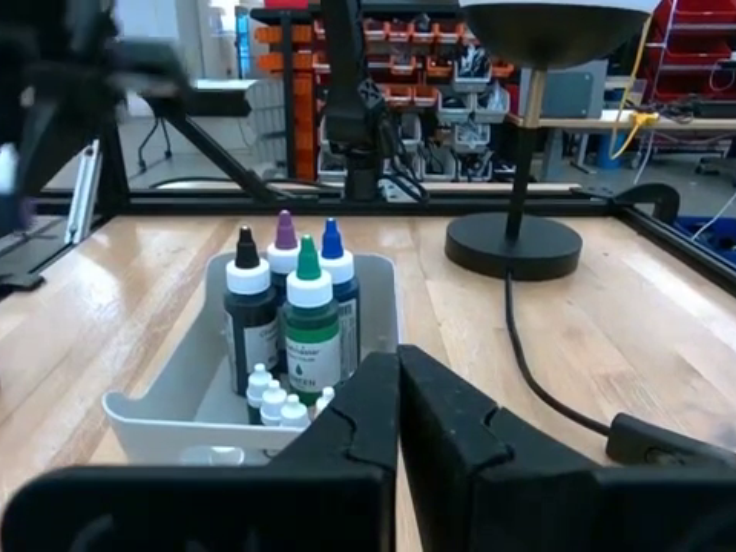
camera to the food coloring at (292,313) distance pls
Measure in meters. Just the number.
0.297

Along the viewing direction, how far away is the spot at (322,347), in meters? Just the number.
0.306

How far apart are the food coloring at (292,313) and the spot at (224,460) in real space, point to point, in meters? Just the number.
0.105

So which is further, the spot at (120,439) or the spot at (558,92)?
spot at (558,92)

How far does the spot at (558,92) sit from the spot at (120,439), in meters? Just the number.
2.266

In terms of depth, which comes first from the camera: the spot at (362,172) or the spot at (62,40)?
spot at (62,40)

